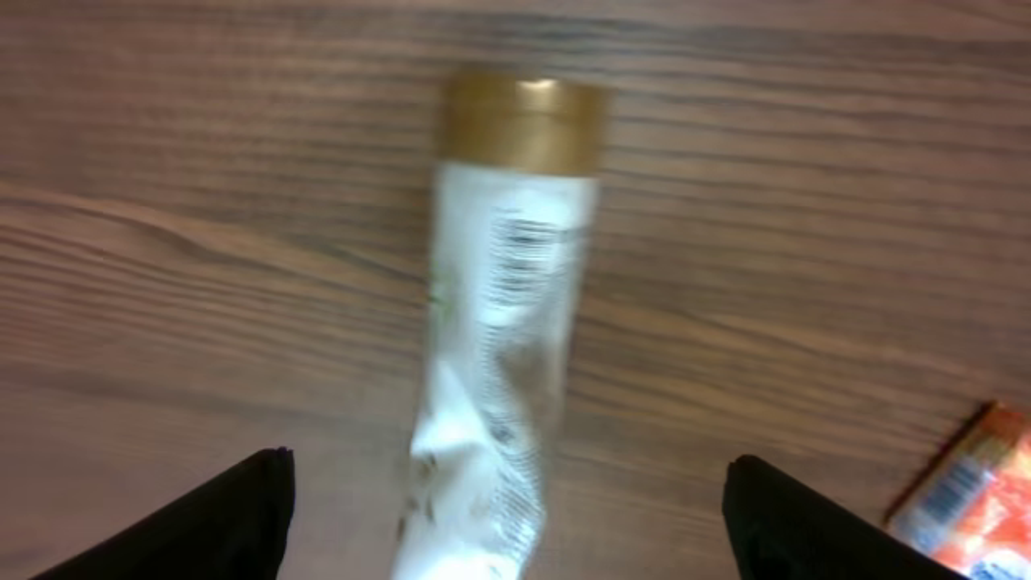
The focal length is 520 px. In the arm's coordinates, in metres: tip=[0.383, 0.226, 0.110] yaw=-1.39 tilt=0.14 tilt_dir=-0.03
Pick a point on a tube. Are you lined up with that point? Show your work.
Tube: pixel (521, 136)
Where the gripper would land: (503, 293)
Error right in the image ≈ 0.007 m
Error up in the image ≈ 0.059 m
Image right, in the arm's axes = (cos(yaw), sin(yaw)) = (cos(-1.39), sin(-1.39)) = (0.180, -0.984)
Image up, in the arm's axes = (-sin(yaw), cos(yaw)) = (0.984, 0.180)
Move = error right × image right + error up × image up = 0.007 × (0.180, -0.984) + 0.059 × (0.984, 0.180) = (0.059, 0.004) m
Goal = tip + move = (0.383, 0.226) + (0.059, 0.004) = (0.442, 0.230) m
Length of the move = √(0.059² + 0.004²) = 0.059 m
Lined up (within 0.02 m)? 0.059 ≥ 0.02, so no
